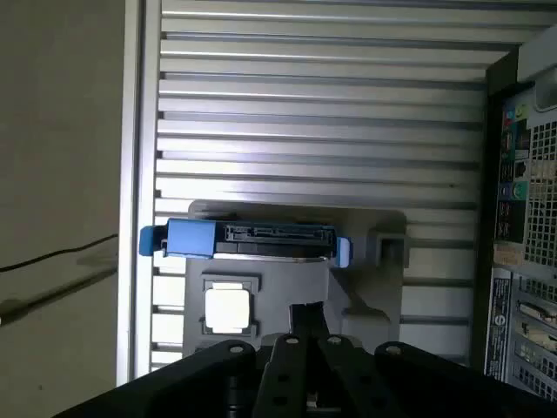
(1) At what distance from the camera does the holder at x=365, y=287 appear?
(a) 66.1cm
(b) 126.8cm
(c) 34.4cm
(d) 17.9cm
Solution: (c)
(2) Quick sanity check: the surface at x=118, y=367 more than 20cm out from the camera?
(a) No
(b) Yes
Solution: (b)
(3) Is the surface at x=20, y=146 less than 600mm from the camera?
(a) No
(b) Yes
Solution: (a)
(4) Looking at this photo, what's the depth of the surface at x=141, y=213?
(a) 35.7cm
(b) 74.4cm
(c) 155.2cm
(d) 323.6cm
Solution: (a)
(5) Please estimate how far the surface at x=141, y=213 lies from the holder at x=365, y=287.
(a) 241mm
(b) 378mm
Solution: (a)
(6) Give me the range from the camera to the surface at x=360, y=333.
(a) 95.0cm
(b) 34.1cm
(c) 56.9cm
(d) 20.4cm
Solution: (d)
